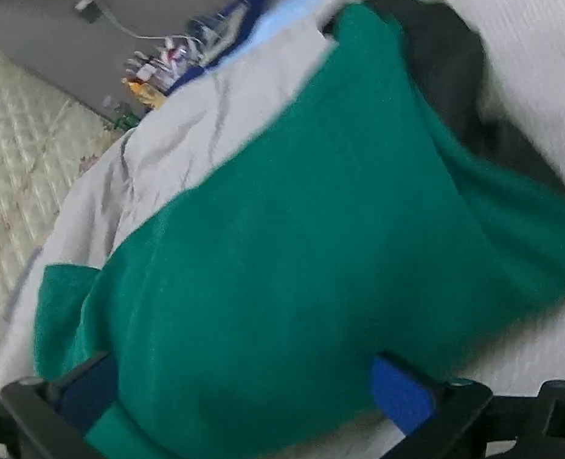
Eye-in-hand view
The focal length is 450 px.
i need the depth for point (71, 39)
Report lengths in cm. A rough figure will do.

123 centimeters

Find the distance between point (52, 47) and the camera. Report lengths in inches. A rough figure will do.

47 inches

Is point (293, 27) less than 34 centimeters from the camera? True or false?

False

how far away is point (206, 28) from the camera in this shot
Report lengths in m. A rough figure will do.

1.26 meters

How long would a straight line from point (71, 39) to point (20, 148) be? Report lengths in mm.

458 millimeters

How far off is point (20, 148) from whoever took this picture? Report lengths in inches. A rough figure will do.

40 inches

